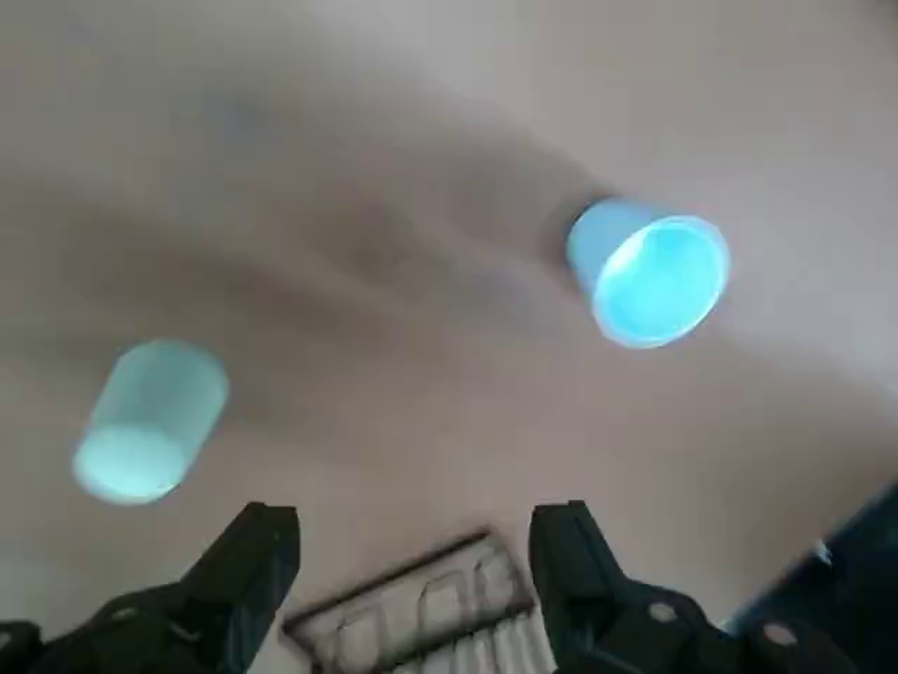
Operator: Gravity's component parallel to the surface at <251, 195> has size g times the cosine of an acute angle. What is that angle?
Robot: 90°
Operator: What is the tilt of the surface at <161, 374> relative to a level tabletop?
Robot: 84°
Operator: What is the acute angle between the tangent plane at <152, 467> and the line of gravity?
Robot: 77°
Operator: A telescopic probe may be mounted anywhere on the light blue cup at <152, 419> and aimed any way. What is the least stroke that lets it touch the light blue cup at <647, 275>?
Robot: 241 millimeters
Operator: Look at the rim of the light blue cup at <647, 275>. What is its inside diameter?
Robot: 70 millimeters
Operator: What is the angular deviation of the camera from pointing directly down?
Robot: 30°
